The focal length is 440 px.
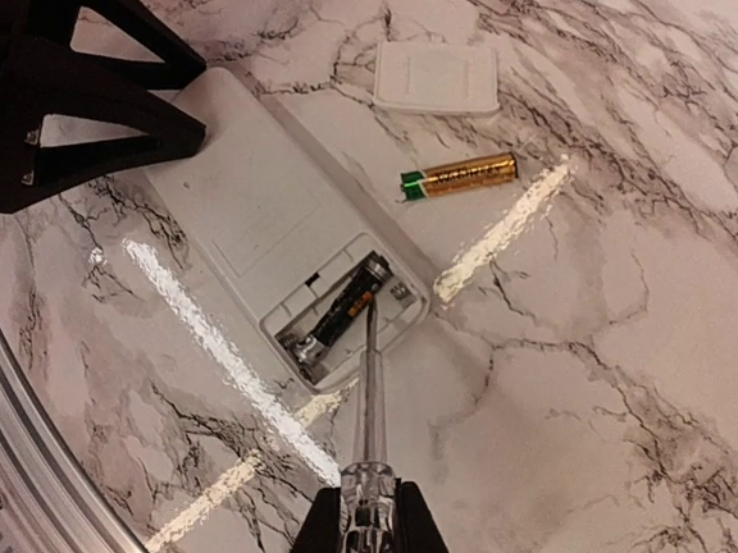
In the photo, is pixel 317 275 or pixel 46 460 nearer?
pixel 317 275

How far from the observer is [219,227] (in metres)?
0.151

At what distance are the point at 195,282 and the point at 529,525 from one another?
165 mm

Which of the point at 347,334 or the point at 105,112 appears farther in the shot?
the point at 347,334

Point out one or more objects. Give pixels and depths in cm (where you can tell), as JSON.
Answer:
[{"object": "thin clear-handled screwdriver", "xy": [368, 400]}, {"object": "gold-orange battery", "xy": [459, 176], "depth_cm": 15.2}]

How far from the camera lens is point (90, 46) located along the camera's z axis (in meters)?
0.189

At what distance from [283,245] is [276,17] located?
113 mm

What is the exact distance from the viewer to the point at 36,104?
0.292 ft

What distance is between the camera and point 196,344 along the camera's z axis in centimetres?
16.6

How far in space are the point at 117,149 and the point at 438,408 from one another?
148mm

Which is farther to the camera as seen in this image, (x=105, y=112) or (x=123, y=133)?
(x=123, y=133)

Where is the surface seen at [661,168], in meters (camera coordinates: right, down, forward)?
(0.121, -0.045, 0.152)

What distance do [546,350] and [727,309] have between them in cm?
8.7

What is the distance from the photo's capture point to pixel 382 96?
165mm

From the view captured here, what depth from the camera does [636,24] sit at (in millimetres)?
158

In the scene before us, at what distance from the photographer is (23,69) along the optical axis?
8.0cm

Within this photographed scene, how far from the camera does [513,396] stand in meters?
0.152

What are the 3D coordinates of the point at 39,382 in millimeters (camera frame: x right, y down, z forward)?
(-165, 53, 174)
